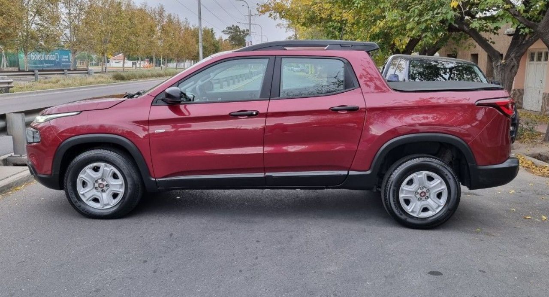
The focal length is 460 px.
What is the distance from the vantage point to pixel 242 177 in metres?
4.68

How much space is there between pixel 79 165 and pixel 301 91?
2405 millimetres

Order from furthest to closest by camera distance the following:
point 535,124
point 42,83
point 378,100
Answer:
point 42,83, point 535,124, point 378,100

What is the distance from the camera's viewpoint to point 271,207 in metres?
5.36

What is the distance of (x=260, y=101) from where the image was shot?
4.58 metres

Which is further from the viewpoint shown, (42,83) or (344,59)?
(42,83)

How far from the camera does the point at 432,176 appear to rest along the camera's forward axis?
4535mm

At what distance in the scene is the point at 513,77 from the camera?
36.4 feet

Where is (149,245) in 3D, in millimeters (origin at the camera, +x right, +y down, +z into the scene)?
(-1145, 886, 4172)

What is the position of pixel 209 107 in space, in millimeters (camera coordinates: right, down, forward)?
(-648, -411, 4590)

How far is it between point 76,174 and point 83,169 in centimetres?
9

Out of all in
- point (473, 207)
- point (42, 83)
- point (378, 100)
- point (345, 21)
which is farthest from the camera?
point (42, 83)

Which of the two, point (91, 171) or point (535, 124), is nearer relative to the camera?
point (91, 171)

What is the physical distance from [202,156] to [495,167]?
2.92 m

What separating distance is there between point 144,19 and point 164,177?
161 ft

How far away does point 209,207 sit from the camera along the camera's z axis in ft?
17.4

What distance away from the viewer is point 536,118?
14688 mm

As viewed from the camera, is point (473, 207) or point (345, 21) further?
point (345, 21)

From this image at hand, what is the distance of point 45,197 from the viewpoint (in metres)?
5.74

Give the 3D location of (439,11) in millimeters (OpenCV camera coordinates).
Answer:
(3412, -2835, 9461)

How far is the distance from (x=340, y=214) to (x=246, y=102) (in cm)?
165

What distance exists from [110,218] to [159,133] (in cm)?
111

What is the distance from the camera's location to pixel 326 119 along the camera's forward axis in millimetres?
4516
